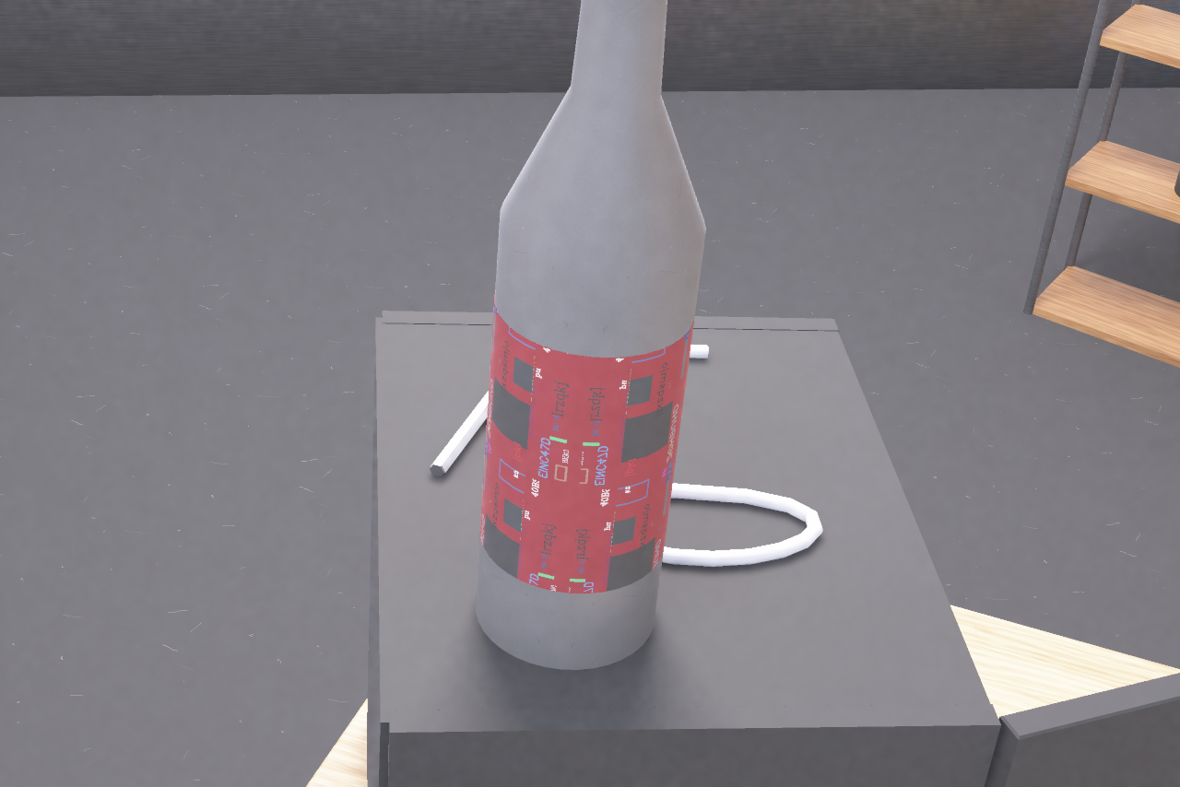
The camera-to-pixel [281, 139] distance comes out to 3.16 metres.
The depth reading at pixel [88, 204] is 2.91 metres.
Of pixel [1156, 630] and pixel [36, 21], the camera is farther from pixel [36, 21].
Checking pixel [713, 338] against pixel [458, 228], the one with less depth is pixel [713, 338].
